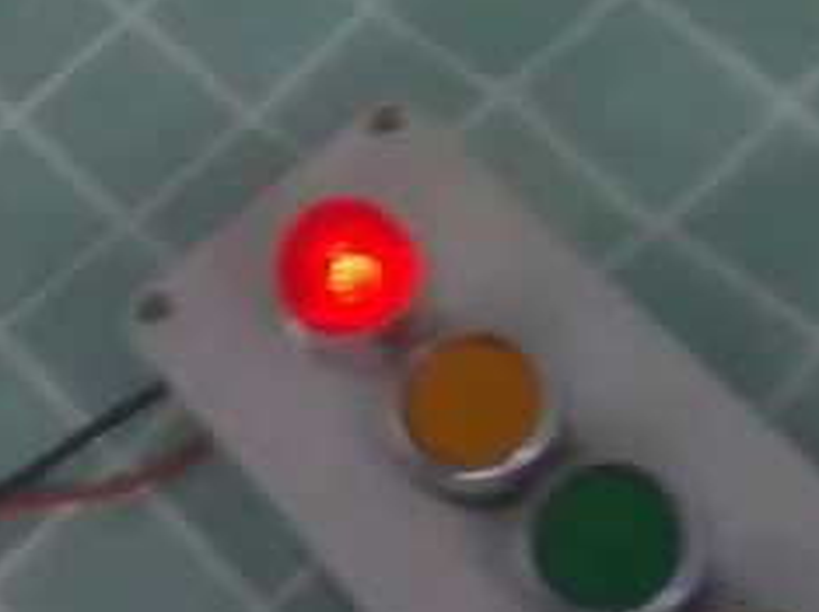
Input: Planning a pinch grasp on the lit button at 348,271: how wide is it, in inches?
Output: 1.0
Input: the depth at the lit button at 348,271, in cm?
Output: 38.2
